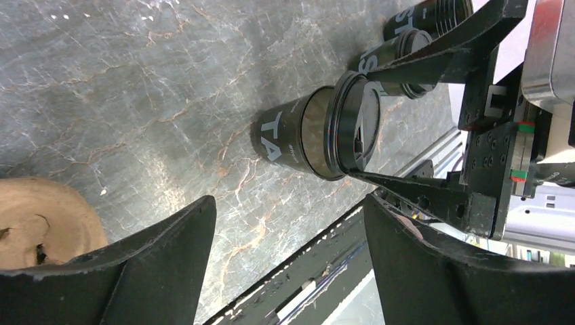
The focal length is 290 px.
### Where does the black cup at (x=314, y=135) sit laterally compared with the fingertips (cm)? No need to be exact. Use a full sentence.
The lateral shift required before the jaws line up with the black cup at (x=314, y=135) is 2 centimetres right.

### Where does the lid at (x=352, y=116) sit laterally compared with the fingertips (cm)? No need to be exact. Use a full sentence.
The lateral shift required before the jaws line up with the lid at (x=352, y=116) is 5 centimetres right.

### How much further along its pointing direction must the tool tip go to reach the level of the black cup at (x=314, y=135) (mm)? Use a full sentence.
Projected onto the approach axis, the distance from the fingertips to the black cup at (x=314, y=135) comes to 88 millimetres.

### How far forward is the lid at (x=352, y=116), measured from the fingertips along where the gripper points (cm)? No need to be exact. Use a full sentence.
In the pointing direction, the distance still to close between the jaws and the lid at (x=352, y=116) is 9 centimetres.

